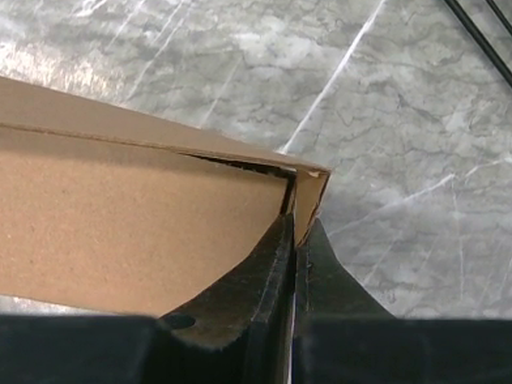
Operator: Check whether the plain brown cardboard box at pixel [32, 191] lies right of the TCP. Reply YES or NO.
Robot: NO
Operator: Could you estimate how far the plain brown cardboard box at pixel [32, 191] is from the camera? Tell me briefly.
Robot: Looks like 13.8 cm.
